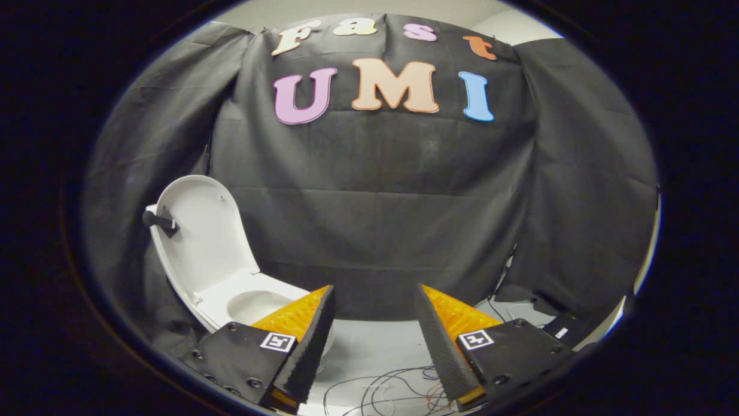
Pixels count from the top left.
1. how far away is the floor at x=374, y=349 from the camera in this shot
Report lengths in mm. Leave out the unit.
530
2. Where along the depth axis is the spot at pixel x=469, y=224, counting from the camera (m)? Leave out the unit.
0.746
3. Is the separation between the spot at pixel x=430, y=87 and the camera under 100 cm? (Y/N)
Y
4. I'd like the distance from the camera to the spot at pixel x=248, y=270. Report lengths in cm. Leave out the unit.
57.8
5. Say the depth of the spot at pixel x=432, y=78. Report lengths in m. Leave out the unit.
0.608
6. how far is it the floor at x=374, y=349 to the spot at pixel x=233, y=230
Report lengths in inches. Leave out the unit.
27.5
